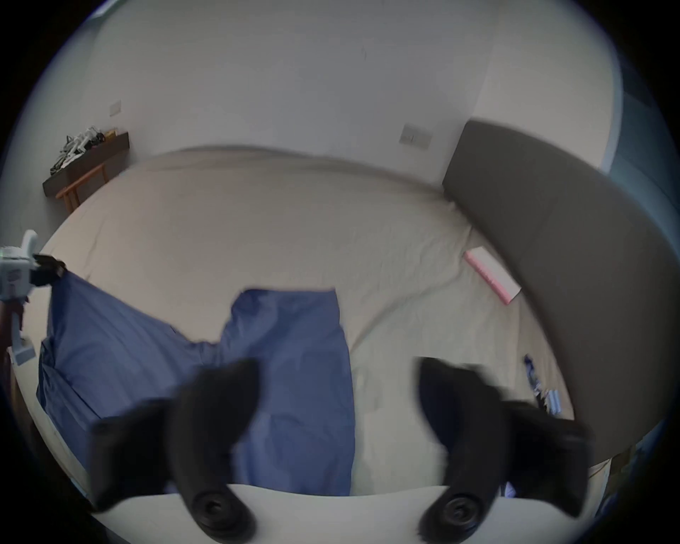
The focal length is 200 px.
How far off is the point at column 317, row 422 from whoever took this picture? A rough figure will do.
0.20 meters
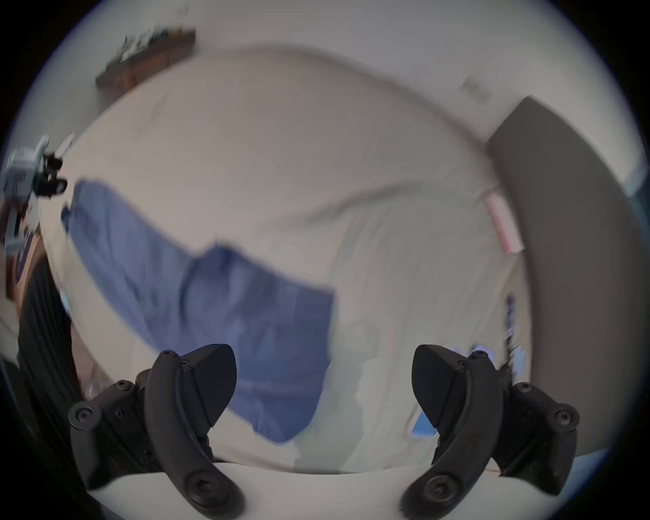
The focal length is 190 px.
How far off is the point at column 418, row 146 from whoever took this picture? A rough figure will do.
0.48 meters
